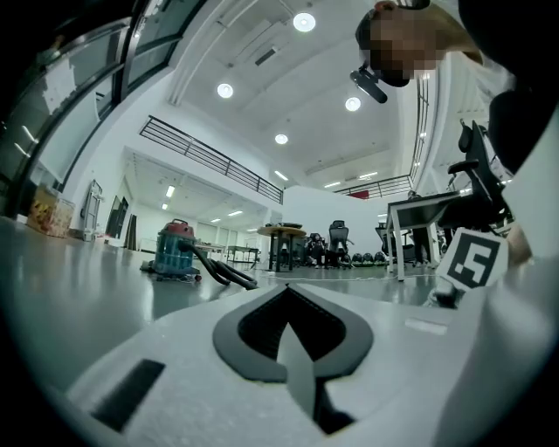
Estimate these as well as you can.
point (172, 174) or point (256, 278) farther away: point (172, 174)
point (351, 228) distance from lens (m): 4.11
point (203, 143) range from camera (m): 3.63
